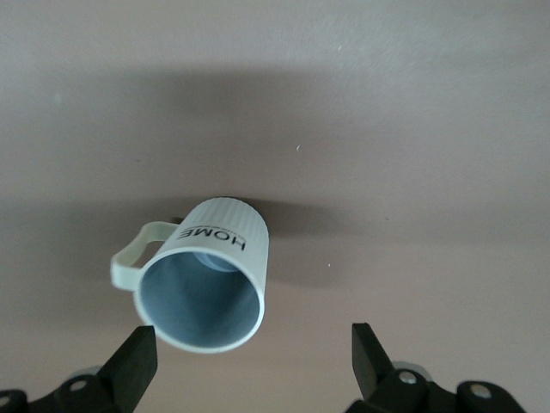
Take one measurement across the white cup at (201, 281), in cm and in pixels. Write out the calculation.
Physical span ≈ 9.3 cm
Opposite edges: (136, 307), (266, 256)
Span in pixels = √((266 − 136)² + (307 − 256)²) = 140 px
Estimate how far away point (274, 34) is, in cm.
23.7
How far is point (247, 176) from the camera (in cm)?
27.8
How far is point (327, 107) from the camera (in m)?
0.253
